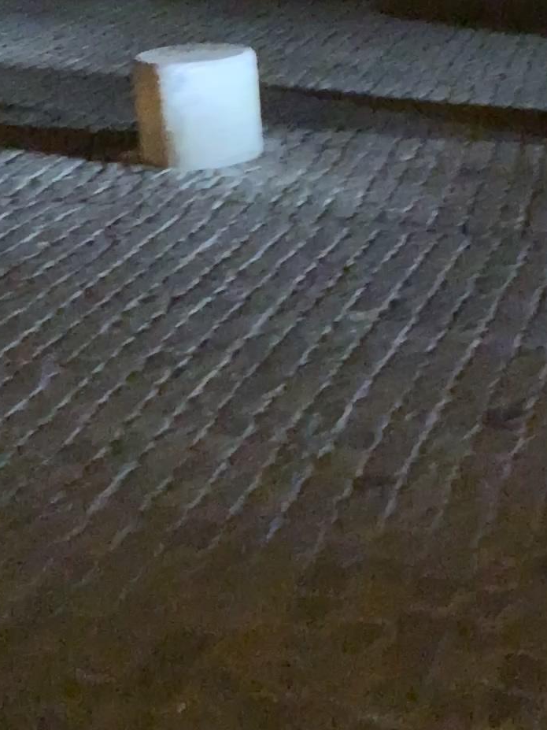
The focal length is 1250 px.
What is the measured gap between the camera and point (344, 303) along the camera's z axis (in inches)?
144

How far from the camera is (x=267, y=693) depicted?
2137 mm

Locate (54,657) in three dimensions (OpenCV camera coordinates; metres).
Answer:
(-0.38, 0.51, 2.26)

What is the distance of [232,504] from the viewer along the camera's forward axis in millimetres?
2678

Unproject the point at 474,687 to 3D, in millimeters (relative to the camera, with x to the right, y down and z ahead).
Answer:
(337, 540, 2110)

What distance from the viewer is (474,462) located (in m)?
2.77

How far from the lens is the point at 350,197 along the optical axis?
4.69 metres

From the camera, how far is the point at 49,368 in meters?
3.34

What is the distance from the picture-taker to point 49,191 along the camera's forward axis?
16.2 feet

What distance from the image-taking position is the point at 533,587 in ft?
7.72

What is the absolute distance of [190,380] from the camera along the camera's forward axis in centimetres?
323

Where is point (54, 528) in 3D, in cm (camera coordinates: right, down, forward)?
(-45, 34, 263)
